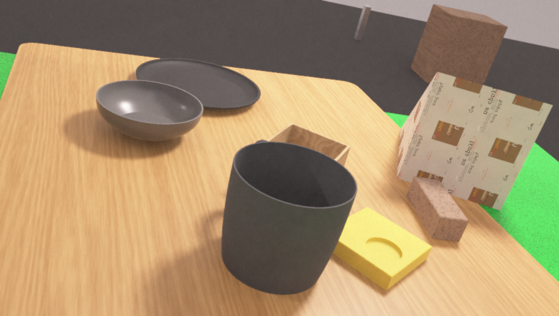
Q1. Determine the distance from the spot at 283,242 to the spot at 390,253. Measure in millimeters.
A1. 111

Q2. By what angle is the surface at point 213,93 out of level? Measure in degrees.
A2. 0

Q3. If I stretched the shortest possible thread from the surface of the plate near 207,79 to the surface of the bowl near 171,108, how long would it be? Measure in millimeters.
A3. 17

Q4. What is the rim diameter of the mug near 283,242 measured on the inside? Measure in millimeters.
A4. 76

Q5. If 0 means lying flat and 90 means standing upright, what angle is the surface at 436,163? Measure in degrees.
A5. 90

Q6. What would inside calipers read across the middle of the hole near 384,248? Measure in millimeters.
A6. 27

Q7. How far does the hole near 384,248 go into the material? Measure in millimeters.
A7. 3

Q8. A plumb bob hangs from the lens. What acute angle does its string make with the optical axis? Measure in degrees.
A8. 63

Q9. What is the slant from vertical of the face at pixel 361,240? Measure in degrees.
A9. 90

